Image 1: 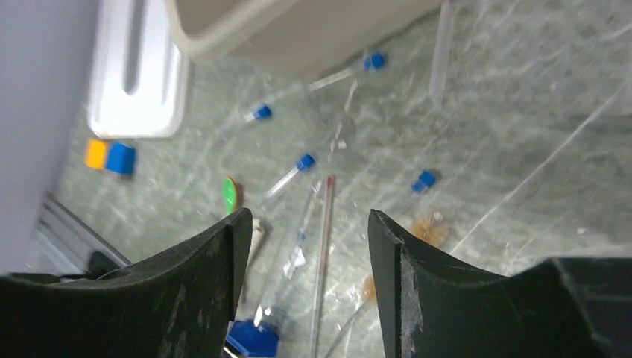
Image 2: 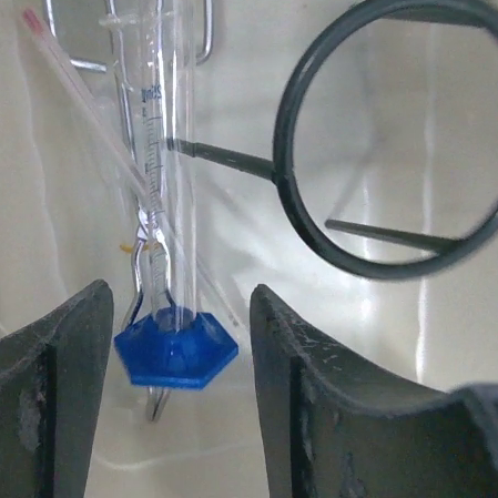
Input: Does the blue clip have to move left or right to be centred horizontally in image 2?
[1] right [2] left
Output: 1
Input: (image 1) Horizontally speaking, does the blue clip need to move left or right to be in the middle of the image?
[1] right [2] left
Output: 2
